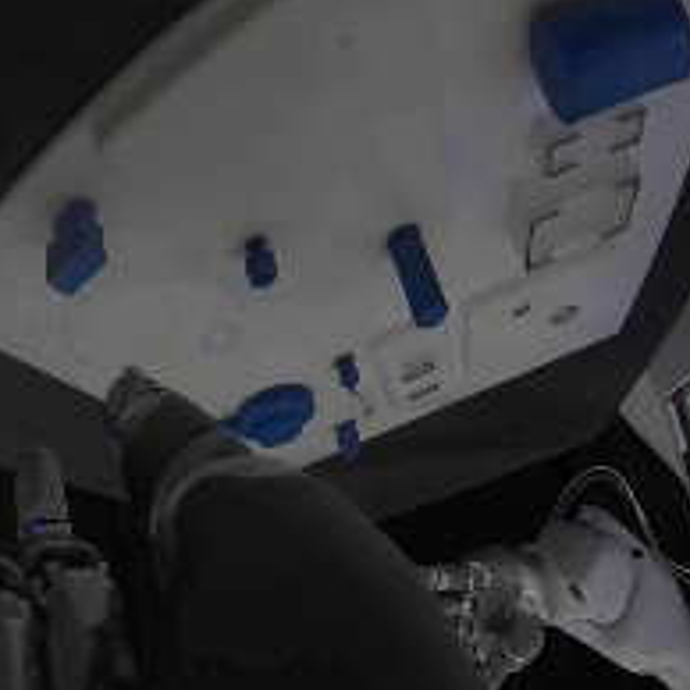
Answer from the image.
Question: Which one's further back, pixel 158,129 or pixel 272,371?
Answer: Pixel 272,371, it's more distant.

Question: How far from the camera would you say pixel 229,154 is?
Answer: It's 0.172 m away.

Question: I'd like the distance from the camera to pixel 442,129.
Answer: Close to 0.215 m.

